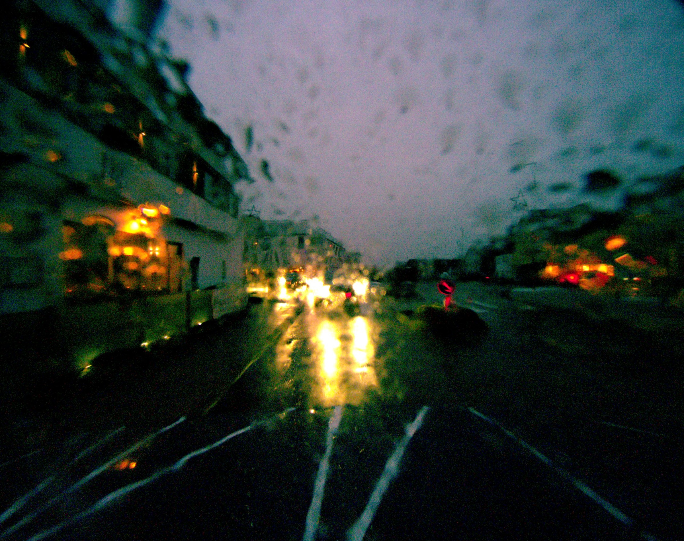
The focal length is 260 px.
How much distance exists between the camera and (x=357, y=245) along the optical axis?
6137cm

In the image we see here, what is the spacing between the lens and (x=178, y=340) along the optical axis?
5.48 meters

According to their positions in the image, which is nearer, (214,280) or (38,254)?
(38,254)

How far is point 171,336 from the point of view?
4973 mm

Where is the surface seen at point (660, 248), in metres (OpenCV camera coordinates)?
(32.34, -2.22, 26.84)

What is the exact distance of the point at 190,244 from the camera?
9918 mm

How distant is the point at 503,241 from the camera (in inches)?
2284

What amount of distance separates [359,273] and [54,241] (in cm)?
2739

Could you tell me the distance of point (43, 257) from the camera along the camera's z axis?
188 inches

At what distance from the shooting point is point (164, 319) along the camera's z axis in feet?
15.8

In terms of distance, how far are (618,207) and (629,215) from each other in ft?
13.4

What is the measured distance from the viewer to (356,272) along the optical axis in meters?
31.9

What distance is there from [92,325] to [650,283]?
1377 inches

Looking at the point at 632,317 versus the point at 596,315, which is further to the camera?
the point at 596,315

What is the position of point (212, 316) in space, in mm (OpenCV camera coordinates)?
(-3409, 1196, 6714)

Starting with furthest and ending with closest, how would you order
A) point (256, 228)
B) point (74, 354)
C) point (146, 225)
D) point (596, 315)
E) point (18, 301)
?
point (256, 228) > point (596, 315) > point (146, 225) > point (18, 301) > point (74, 354)

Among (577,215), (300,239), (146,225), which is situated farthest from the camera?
(300,239)

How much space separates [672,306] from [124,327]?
1716 cm

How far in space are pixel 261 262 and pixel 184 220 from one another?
45557 mm

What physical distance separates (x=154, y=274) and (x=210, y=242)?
368 cm

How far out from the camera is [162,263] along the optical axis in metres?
9.77

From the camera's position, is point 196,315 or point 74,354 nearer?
point 74,354

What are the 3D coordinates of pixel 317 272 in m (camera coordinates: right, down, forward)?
(-4.98, 0.42, 53.33)
